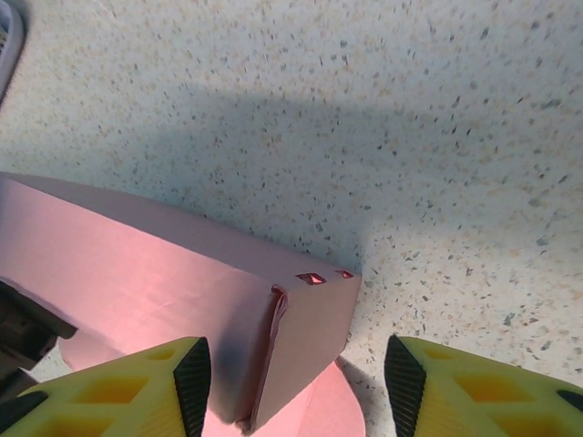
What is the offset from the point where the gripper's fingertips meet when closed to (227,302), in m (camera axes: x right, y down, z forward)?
(-0.019, -0.012, 0.005)

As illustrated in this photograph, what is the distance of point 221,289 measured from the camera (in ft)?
0.33

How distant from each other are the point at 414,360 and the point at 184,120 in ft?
0.74

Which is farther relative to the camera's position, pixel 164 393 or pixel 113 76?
pixel 113 76

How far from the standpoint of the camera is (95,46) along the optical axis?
0.993 ft

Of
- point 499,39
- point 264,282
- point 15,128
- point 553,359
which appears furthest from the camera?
point 15,128

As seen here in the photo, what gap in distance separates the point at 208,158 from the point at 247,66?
2.56 inches

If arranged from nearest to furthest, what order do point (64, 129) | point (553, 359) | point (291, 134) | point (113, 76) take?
point (553, 359), point (291, 134), point (113, 76), point (64, 129)

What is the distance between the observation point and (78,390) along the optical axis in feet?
0.21

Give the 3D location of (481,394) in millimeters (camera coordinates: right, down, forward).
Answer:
(38, 35, 71)

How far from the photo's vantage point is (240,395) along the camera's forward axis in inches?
3.74

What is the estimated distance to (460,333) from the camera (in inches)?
6.34

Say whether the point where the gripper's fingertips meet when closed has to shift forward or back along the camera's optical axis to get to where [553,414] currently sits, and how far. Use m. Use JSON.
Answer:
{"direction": "back", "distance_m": 0.037}

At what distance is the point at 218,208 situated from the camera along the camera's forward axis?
0.23m

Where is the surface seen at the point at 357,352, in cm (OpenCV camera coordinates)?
(3.3, 6.6, 18.0)

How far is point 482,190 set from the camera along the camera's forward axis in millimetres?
163

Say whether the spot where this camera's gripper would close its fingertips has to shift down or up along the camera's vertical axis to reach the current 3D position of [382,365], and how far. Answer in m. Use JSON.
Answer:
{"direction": "down", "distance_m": 0.036}

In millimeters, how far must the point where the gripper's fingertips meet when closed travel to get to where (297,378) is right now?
35

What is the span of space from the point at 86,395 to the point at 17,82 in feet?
1.34

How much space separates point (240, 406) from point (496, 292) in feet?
0.40

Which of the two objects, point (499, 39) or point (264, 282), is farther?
point (499, 39)

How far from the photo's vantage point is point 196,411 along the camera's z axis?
82mm

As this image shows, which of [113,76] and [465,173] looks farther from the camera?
[113,76]

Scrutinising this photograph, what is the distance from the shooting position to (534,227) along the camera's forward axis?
0.15 m

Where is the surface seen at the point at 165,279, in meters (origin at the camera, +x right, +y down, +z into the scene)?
(-0.039, 0.017, 0.108)

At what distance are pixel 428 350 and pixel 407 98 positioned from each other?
14.1 centimetres

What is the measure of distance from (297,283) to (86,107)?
285 mm
